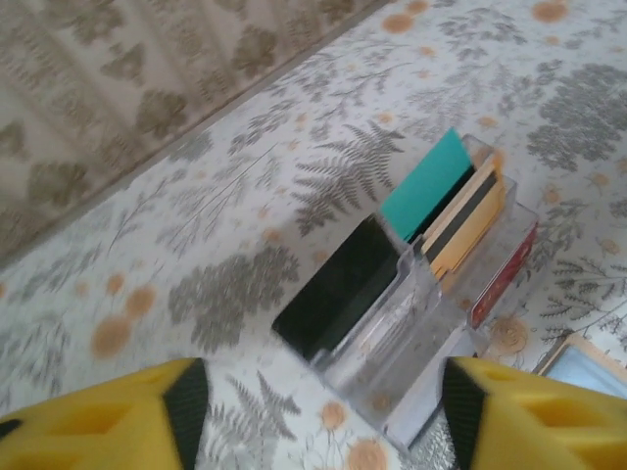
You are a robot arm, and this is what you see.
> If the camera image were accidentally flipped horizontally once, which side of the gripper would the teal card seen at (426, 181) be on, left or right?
left
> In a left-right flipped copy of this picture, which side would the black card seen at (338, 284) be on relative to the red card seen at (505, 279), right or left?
right
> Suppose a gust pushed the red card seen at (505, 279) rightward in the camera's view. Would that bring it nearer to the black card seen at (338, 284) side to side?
no
